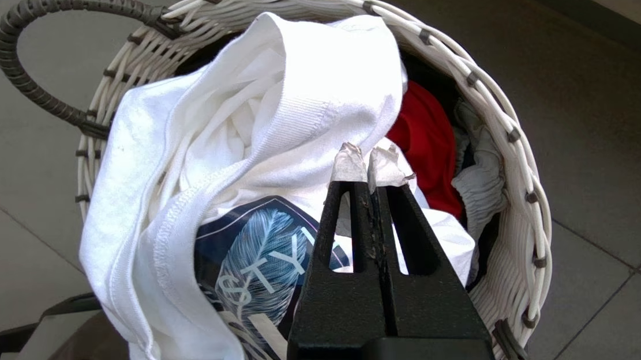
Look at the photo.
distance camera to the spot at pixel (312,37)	14.7 centimetres
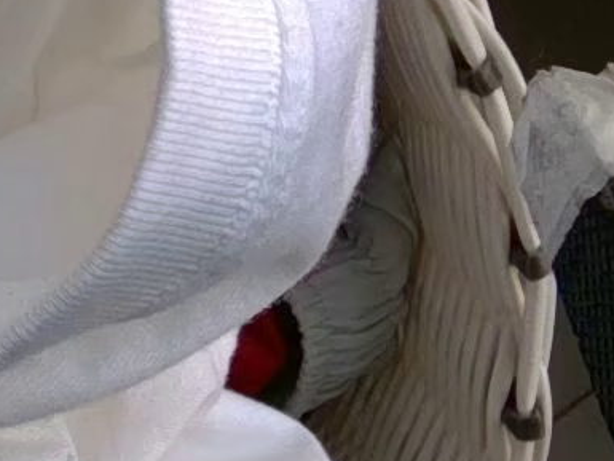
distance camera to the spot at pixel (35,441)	14.2 centimetres
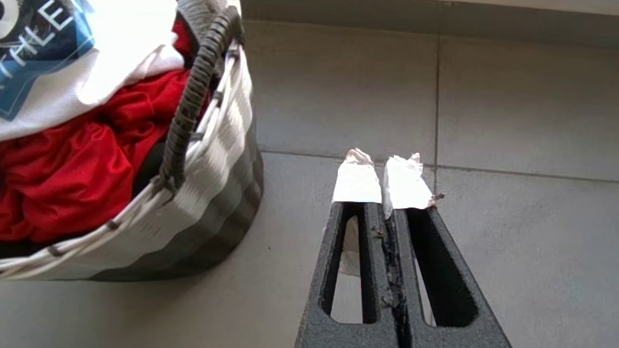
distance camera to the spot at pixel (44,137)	35.5 centimetres
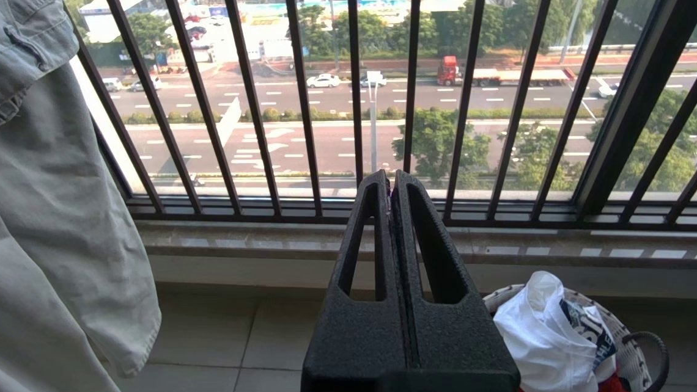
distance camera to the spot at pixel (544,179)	109.1 centimetres
